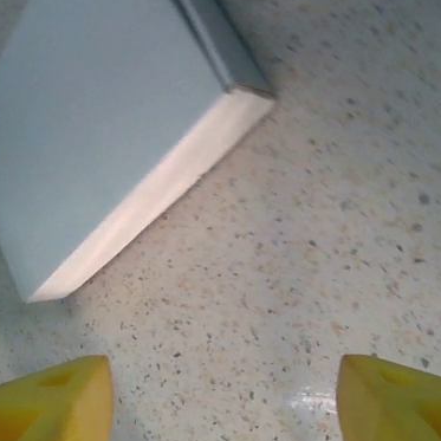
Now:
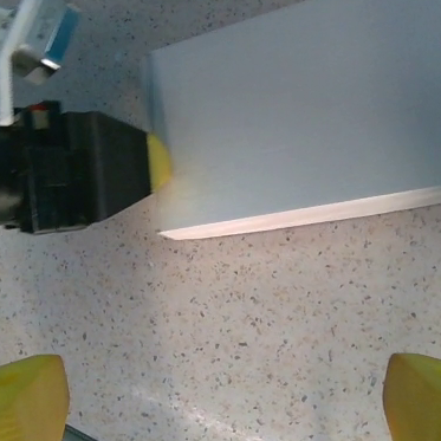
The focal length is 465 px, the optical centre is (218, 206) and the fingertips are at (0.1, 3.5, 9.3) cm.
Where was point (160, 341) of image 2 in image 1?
[116, 380]
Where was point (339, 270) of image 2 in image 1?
[221, 227]
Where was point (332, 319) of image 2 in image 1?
[238, 289]
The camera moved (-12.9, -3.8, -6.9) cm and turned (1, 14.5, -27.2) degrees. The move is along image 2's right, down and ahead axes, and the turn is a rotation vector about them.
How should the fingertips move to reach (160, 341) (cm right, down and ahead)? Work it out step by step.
Same point in image 1: (116, 380)
Lens distortion: small
Without the rotation = (116, 380) rotated by (-1, -14.5, 27.2) degrees = (-97, 306)
Disparity in x = -97 - 160 = -257 px
Pixels from centre = -97 - 218 = -315 px
Depth = (focal length * move right - pixels from centre * move ahead) / disparity = (465 * (-12.9) - (-315) * (-6.9)) / (-257) = (-5998.5 - 2173.5) / (-257) = -8172 / (-257) = 31.8 cm
Right of the camera = (x - centre x) * depth / focal length = (160 - 218) * 31.8 / 465 = -4.0 cm
Down from the camera = (y - centre y) * depth / focal length = (341 - 206) * 31.8 / 465 = 9.2 cm
Offset = (right, down, depth) - fingertips = (-4.0, 9.2, 31.8) - (0.1, 3.5, 9.3) = (-4.1, 5.7, 22.5) cm
Would the fingertips close on that exact spot? no
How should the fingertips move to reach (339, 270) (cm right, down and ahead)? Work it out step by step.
Same point in image 1: (221, 227)
Lens distortion: small
Without the rotation = (221, 227) rotated by (-1, -14.5, 27.2) degrees = (93, 207)
Disparity in x = 93 - 339 = -246 px
Pixels from centre = 93 - 218 = -125 px
Depth = (focal length * move right - pixels from centre * move ahead) / disparity = (465 * (-12.9) - (-125) * (-6.9)) / (-246) = (-5998.5 - 862.5) / (-246) = -6861 / (-246) = 27.9 cm
Right of the camera = (x - centre x) * depth / focal length = (339 - 218) * 27.9 / 465 = 7.3 cm
Down from the camera = (y - centre y) * depth / focal length = (270 - 206) * 27.9 / 465 = 3.8 cm
Offset = (right, down, depth) - fingertips = (7.3, 3.8, 27.9) - (0.1, 3.5, 9.3) = (7.2, 0.3, 18.6) cm
Would the fingertips close on that exact spot? no
